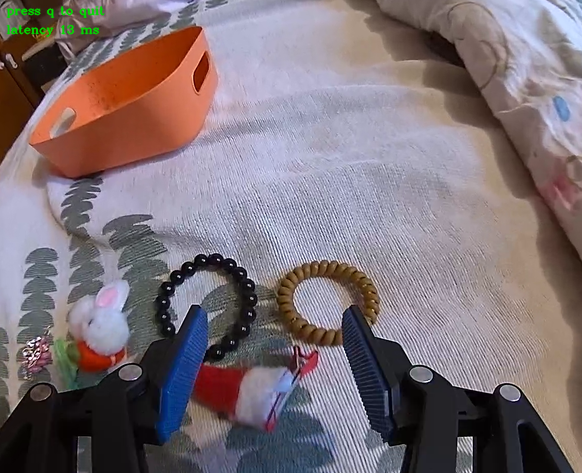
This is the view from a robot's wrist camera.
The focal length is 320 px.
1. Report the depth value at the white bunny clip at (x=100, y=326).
Roughly 6.1 inches
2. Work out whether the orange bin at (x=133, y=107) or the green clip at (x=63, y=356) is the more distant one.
The orange bin
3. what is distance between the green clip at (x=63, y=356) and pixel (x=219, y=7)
Roughly 21.8 inches
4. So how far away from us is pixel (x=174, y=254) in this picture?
Roughly 8.1 inches
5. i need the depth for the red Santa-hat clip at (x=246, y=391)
Roughly 4.9 inches
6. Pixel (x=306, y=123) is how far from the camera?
Roughly 9.9 inches
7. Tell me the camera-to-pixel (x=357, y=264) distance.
Roughly 7.3 inches
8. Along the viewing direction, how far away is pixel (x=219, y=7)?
Roughly 17.4 inches
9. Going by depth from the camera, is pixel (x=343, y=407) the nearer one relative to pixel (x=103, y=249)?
Yep
